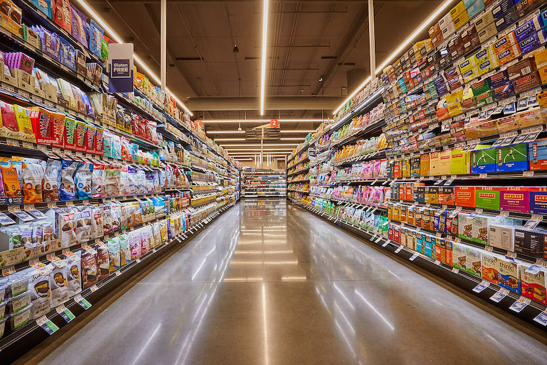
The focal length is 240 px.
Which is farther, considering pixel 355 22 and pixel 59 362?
pixel 355 22

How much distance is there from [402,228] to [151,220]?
130 inches

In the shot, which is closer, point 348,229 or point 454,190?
point 454,190

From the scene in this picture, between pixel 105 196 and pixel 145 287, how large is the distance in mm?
992

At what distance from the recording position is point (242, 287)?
96.3 inches

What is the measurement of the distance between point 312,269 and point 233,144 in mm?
20084

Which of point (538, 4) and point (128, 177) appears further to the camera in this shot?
point (128, 177)

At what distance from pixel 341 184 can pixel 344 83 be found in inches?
297

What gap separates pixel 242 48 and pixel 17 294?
9.00 meters

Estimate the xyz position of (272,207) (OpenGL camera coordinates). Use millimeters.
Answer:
(-43, -1184, -11281)

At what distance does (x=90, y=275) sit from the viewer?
1.93 m

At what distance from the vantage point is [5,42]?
1.56 metres

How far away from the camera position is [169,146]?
413cm

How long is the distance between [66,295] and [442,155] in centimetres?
355

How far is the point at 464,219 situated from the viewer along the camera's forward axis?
223 centimetres

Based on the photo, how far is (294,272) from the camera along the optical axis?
285cm

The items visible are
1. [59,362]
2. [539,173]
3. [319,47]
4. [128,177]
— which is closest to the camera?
[59,362]

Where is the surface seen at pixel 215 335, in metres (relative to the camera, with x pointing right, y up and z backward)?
(-0.40, -1.04, -1.64)

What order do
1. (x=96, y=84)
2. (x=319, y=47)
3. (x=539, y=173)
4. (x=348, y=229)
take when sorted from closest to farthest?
(x=539, y=173) → (x=96, y=84) → (x=348, y=229) → (x=319, y=47)

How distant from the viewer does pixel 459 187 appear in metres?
2.35

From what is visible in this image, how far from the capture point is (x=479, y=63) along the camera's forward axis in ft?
6.98

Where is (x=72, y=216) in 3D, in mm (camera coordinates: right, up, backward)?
(-1502, -257, -1797)

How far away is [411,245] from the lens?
118 inches
